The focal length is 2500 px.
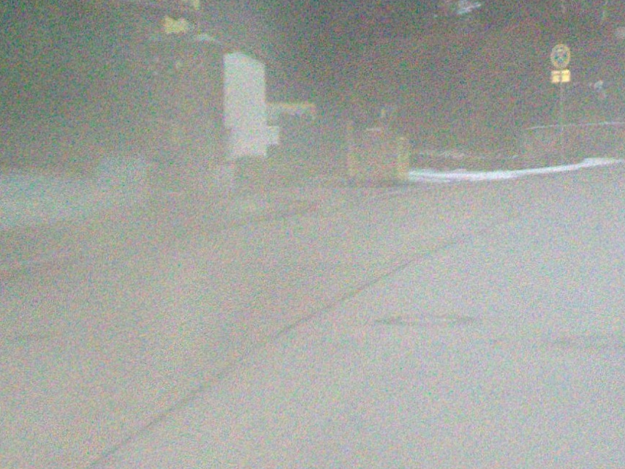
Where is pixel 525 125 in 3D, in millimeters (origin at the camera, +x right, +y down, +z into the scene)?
(5878, -2977, 68750)

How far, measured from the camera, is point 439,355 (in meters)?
15.2

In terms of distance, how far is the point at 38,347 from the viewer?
1618 cm

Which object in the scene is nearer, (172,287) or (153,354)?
(153,354)

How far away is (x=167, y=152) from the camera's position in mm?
35596

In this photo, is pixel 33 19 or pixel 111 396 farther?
pixel 33 19

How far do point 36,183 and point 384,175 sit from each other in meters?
27.6

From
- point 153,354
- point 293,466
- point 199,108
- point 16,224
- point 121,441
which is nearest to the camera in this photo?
point 293,466

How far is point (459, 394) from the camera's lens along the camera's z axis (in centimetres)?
1339

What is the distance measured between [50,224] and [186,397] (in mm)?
15965

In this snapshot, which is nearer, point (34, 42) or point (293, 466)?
point (293, 466)

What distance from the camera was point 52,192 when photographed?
29739 millimetres

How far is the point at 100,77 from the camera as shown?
31.6 meters

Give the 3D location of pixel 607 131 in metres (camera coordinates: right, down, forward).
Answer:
(7.49, -2.60, 63.45)

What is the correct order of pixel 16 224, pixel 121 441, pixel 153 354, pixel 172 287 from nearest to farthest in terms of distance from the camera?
pixel 121 441 → pixel 153 354 → pixel 172 287 → pixel 16 224

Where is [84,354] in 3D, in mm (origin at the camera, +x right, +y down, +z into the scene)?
(-1441, 751, 15908)

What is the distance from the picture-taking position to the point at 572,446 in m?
11.4

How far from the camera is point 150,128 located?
35.0 m

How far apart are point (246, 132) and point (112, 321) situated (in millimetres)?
23288

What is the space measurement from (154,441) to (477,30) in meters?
62.1

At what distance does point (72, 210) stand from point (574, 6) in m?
37.7

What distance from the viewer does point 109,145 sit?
106ft

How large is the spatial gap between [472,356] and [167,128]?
21030 mm
